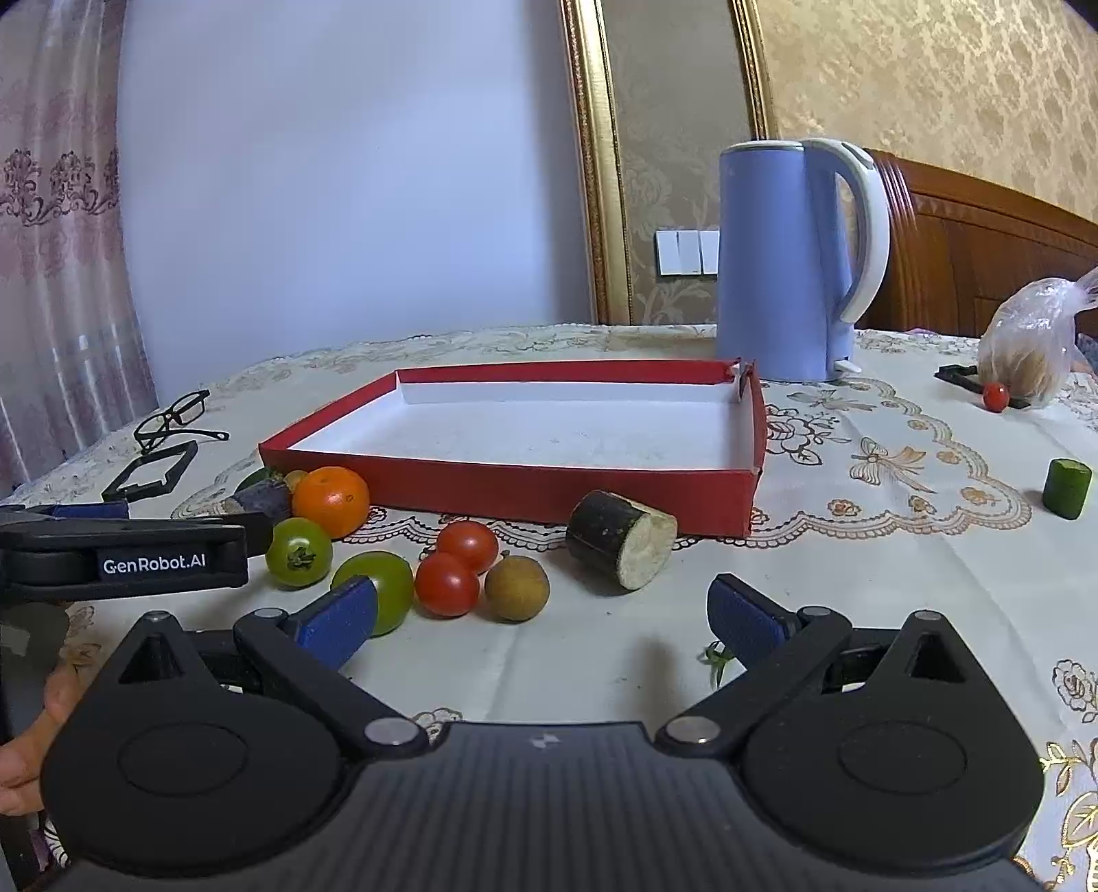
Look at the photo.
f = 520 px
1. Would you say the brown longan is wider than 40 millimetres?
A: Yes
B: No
B
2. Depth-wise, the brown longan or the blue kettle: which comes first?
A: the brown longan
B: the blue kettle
A
